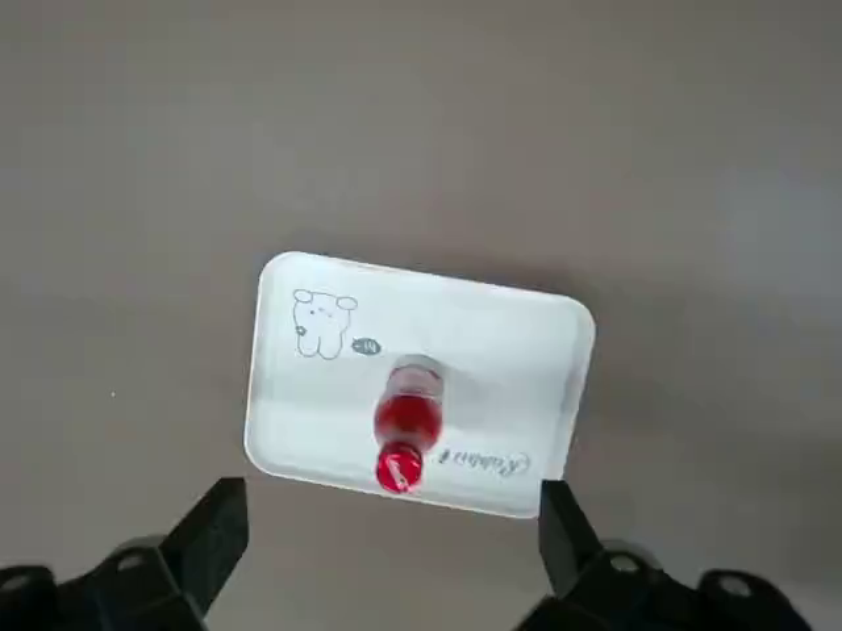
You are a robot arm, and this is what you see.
Would the cap make it through a 6 cm-wide passage?
(A) Yes
(B) No
-> A
What is the distance between the camera and the cap?
(A) 58.5 cm
(B) 30.5 cm
-> B
